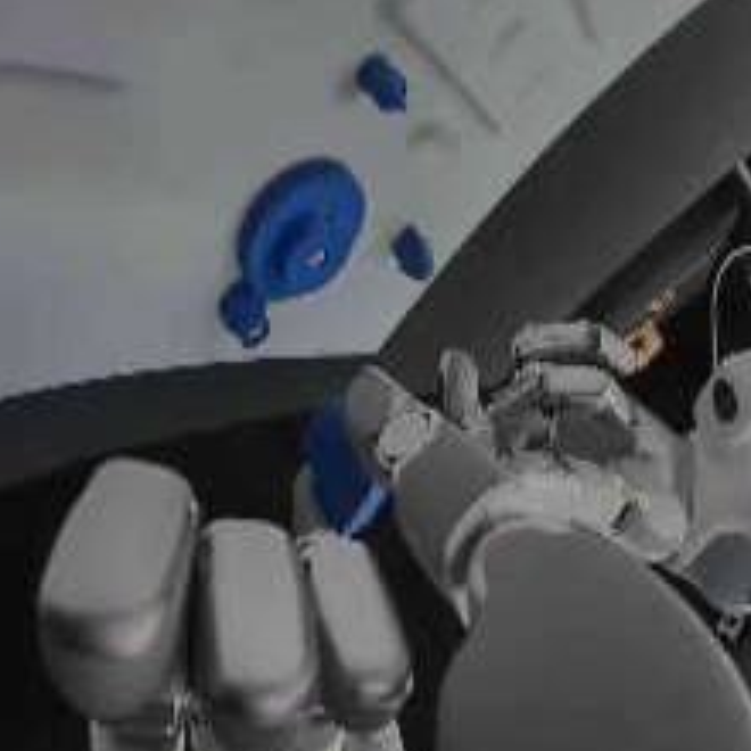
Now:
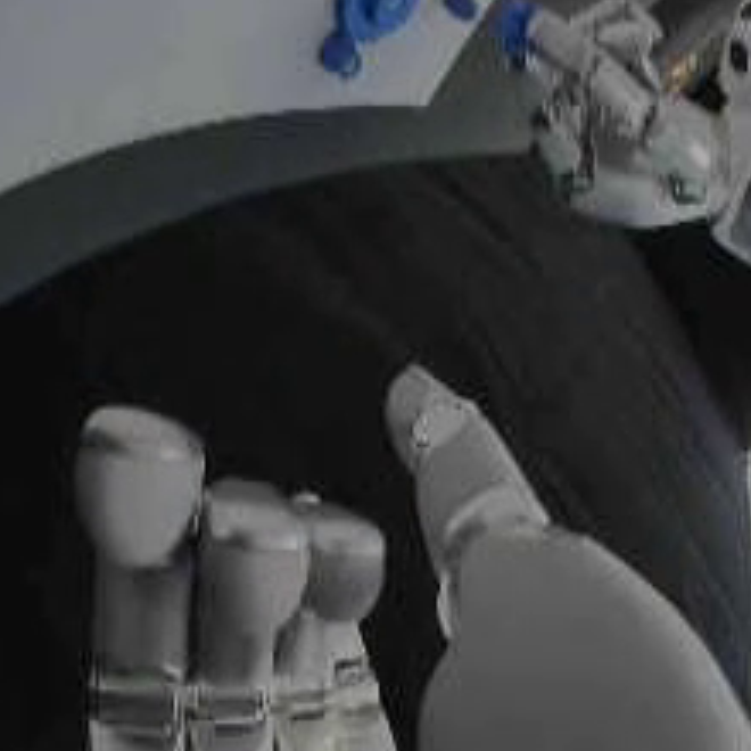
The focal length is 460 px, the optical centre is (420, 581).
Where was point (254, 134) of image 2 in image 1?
[140, 393]
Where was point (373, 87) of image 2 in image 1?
[293, 349]
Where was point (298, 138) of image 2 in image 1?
[204, 393]
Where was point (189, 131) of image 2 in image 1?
[47, 394]
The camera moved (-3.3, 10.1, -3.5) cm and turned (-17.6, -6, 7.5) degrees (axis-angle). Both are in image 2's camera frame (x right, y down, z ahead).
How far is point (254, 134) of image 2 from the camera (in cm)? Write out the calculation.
Same point in image 1: (140, 393)
Lens distortion: too large to triangulate
Depth ≈ 22.0 cm
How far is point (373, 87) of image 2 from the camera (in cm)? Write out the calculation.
Same point in image 1: (293, 349)
Lens distortion: too large to triangulate
Depth ≈ 25.7 cm
